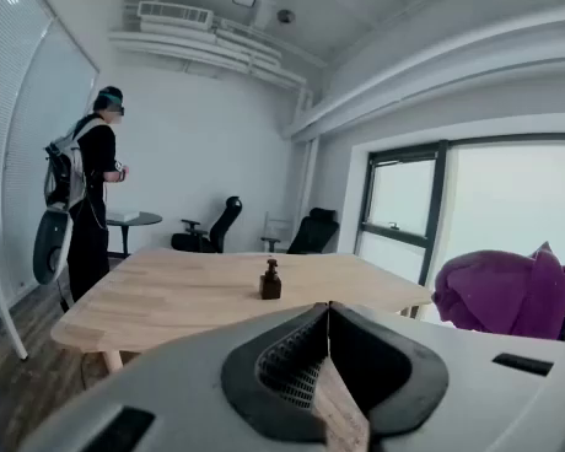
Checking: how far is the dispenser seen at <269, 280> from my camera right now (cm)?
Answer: 68.5 centimetres from the camera.
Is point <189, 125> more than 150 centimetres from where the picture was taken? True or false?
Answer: true
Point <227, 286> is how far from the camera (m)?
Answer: Maybe 0.735 metres.
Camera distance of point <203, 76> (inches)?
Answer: Roughly 88.7 inches from the viewpoint.
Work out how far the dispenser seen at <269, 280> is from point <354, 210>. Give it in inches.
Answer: Just about 66.1 inches.
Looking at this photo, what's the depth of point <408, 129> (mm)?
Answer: Roughly 1196 millimetres from the viewpoint.
